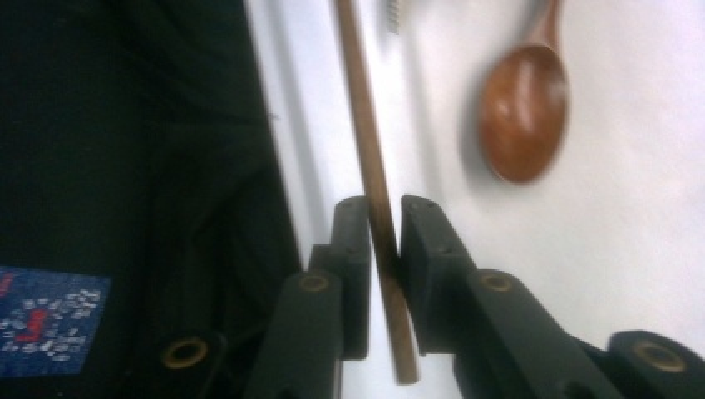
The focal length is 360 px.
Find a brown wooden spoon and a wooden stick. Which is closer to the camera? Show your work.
Brown wooden spoon: at (524, 93), depth ≈ 15.5 cm
Wooden stick: at (388, 256), depth ≈ 9.2 cm
Depths: 9.2 < 15.5
Closer: wooden stick
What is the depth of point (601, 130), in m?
0.174
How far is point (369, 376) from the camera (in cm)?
16.9
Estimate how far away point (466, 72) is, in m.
0.171
